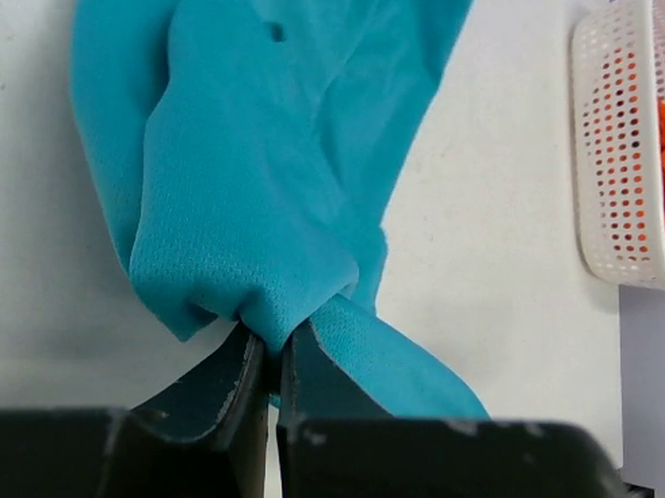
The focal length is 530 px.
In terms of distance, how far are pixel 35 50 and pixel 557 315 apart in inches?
19.82

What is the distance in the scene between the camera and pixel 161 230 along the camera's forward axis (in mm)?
135

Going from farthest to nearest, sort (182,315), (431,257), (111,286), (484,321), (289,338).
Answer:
(484,321)
(431,257)
(111,286)
(182,315)
(289,338)

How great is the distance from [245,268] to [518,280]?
1.347ft

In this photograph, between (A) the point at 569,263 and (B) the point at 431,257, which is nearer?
(B) the point at 431,257

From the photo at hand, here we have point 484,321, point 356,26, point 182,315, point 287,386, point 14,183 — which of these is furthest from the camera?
point 484,321

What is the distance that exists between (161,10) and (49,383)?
172mm

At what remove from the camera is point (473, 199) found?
0.45 metres

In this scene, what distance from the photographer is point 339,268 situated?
161mm

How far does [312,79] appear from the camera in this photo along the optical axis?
311mm

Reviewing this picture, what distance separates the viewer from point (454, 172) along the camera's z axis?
1.407ft

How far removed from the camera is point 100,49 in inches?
8.43

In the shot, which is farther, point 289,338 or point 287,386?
point 289,338

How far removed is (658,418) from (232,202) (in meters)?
0.75

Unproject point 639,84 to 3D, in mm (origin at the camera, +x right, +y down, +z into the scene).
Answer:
(302, -162, 539)

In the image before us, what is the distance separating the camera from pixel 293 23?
0.989ft

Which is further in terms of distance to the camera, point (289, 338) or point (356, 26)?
point (356, 26)

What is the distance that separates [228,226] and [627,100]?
54.2cm

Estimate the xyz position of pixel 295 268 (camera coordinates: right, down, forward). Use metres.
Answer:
(-0.010, 0.005, 0.137)

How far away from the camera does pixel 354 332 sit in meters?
0.17

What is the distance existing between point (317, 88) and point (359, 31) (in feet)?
0.20

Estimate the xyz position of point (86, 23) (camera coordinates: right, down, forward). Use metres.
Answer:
(-0.104, -0.095, 0.218)

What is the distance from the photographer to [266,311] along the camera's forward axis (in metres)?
0.12
